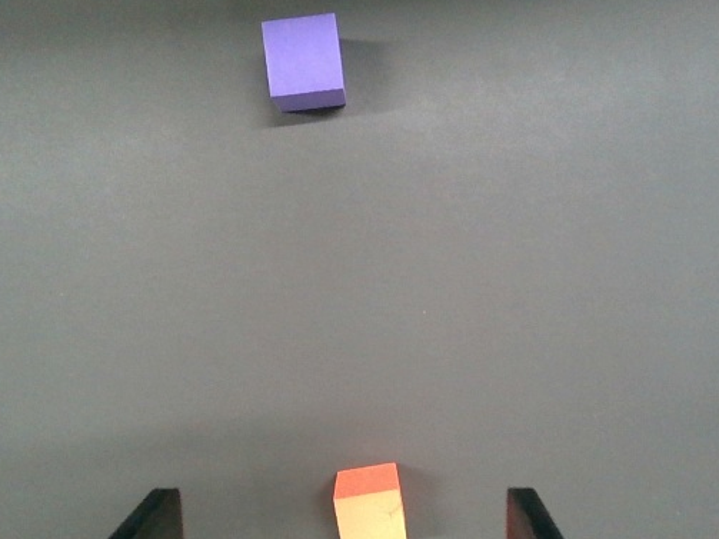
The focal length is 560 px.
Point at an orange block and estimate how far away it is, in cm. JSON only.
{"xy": [368, 492], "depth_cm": 51.0}
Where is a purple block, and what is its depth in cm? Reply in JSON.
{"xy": [300, 45], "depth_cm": 45.4}
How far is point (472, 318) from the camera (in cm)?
54.0
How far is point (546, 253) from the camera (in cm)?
53.1
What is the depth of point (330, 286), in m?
0.536
